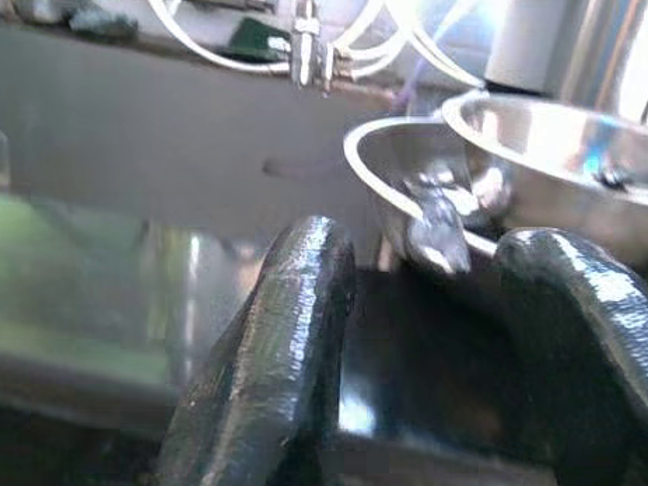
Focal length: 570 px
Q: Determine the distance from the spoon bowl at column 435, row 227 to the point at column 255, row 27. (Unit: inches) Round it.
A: 20 in
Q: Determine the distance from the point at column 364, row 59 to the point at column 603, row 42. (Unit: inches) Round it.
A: 7 in
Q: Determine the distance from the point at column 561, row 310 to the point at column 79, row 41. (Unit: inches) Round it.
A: 25 in
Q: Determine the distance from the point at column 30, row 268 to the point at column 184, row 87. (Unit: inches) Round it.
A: 18 in
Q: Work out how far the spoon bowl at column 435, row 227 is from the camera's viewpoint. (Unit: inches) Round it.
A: 6 in
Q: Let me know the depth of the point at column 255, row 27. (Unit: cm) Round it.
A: 59 cm
